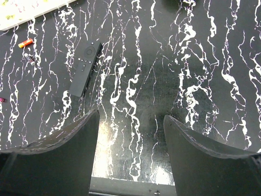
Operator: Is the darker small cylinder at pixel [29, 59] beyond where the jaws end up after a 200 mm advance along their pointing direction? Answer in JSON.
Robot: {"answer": true}
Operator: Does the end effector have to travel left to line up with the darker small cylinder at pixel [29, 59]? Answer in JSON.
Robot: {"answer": true}
